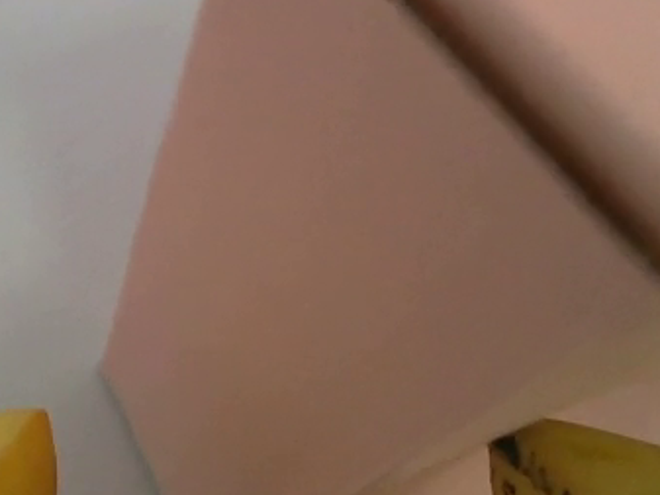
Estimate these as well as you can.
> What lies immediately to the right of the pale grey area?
A pinkish-brown surface
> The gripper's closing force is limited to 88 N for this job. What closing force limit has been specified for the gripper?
88 N
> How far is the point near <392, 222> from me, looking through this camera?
6.0 cm.
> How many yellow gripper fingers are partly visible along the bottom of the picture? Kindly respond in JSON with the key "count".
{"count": 2}
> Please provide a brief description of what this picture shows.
The picture shows a close view of a plain pinkish-brown surface with a dark diagonal band at the upper right, a pale grey area on the left, and parts of yellow gripper fingers at the lower corners.
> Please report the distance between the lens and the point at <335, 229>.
6.6 cm.
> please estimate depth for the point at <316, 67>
6.0 cm.
